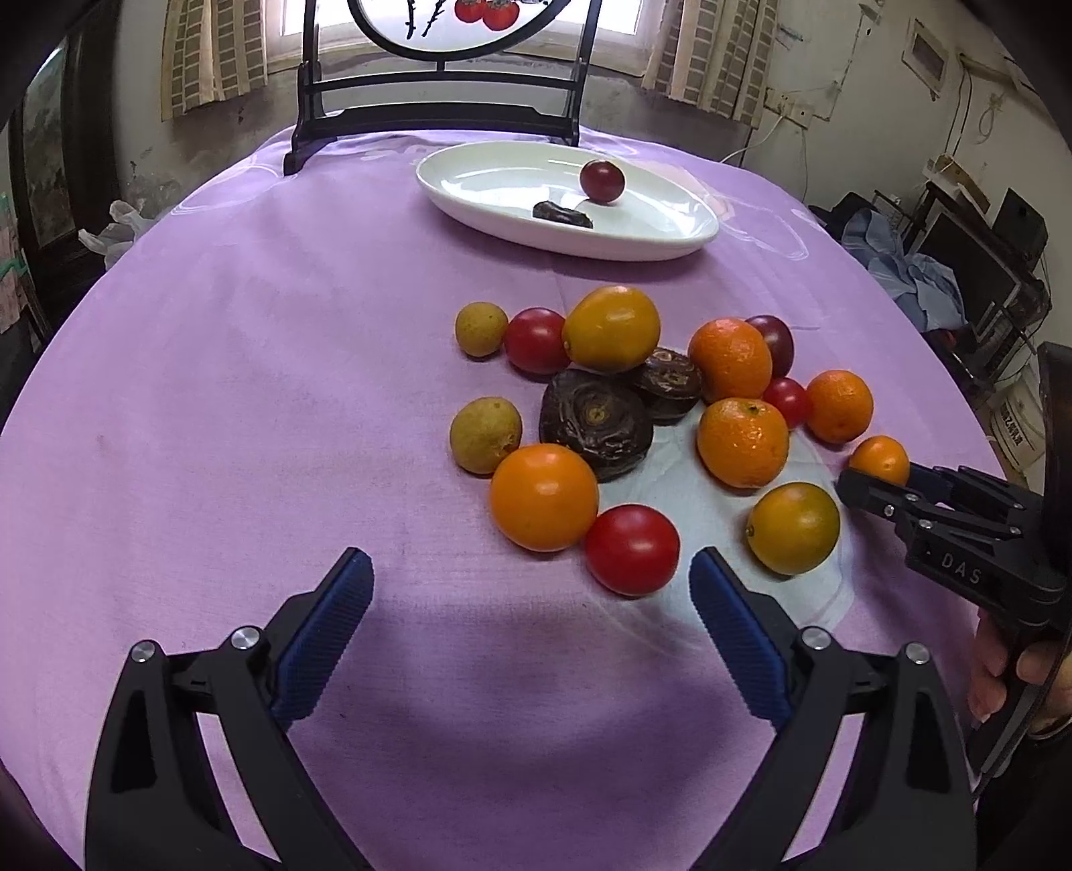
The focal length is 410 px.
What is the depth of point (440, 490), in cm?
14.9
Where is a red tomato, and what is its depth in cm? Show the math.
Position in the image: (632, 549)
Endpoints: (611, 591), (653, 508)
Size in the image = √((653 − 611)² + (591 − 508)²) = 93 px
True size ≈ 2.9 cm
Distance from the camera = focal length × true size ÷ size in the image = 410 × 2.9 ÷ 93 = 12.8 cm
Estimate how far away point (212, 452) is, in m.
0.140
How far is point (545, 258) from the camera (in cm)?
25.6
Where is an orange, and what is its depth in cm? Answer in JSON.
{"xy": [543, 496], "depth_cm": 11.9}
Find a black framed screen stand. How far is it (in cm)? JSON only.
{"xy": [442, 117], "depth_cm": 39.2}
